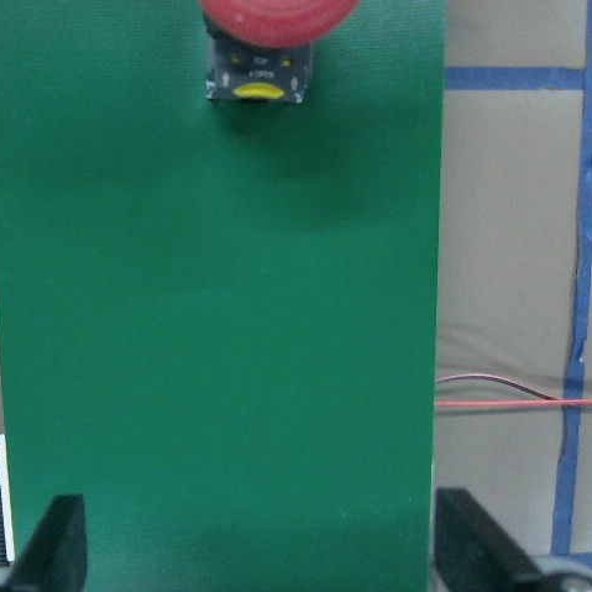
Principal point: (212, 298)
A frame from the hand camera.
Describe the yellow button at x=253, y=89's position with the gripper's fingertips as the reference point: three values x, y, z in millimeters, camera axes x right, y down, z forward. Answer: -1, -118, 4
